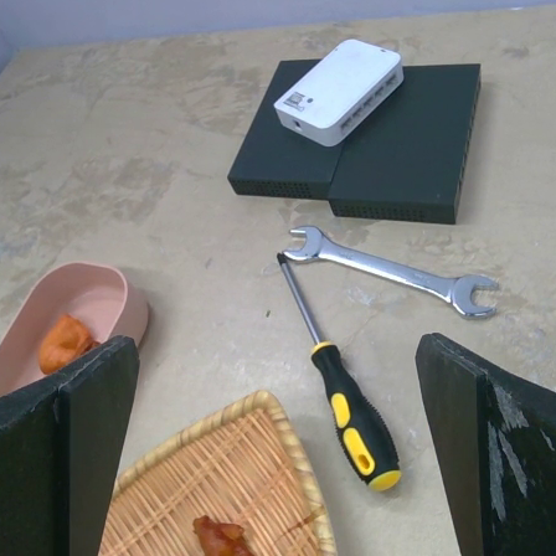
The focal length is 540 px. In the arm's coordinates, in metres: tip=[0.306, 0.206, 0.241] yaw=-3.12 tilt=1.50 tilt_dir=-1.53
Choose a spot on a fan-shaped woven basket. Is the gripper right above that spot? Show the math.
Fan-shaped woven basket: at (228, 472)
Spot straight below the gripper: (399, 537)
Error right in the picture ≈ -0.100 m
Error up in the picture ≈ 0.042 m
Picture right, in the arm's axes = (cos(yaw), sin(yaw)) = (cos(-3.12), sin(-3.12)) = (-1.000, -0.022)
Picture up, in the arm's axes = (-sin(yaw), cos(yaw)) = (0.022, -1.000)
Move = error right × picture right + error up × picture up = -0.100 × (-1.000, -0.022) + 0.042 × (0.022, -1.000) = (0.101, -0.040) m
Target = tip + move = (0.306, 0.206) + (0.101, -0.040) = (0.407, 0.166) m
Distance to move = √(0.101² + (-0.040)²) = 0.109 m
Lined up (within 0.02 m)? 0.109 ≥ 0.02, so no
